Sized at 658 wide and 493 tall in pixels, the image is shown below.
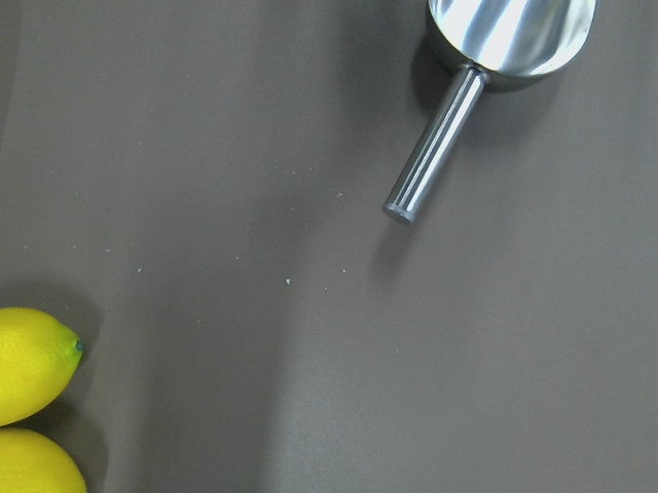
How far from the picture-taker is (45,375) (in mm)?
269

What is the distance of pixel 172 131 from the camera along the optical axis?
313mm

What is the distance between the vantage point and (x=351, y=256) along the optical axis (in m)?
0.311

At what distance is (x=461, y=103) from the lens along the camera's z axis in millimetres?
261

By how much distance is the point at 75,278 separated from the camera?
1.026 feet

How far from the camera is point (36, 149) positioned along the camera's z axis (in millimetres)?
314

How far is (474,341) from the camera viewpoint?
0.310 metres

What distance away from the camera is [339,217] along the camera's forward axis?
31.1cm

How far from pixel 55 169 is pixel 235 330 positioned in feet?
0.524

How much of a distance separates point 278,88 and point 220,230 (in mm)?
101

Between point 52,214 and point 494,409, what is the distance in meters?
0.316

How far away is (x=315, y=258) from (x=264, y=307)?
0.046 metres

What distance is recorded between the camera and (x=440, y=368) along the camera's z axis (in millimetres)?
310

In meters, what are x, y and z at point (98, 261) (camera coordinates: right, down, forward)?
(-0.153, 0.011, 0.313)

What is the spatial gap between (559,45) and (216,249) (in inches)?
9.48

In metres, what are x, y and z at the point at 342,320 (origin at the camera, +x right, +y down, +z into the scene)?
(0.008, 0.050, 0.311)

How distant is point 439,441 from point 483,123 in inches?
8.24

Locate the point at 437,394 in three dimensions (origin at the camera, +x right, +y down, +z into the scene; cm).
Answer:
(7.0, 9.8, 31.0)
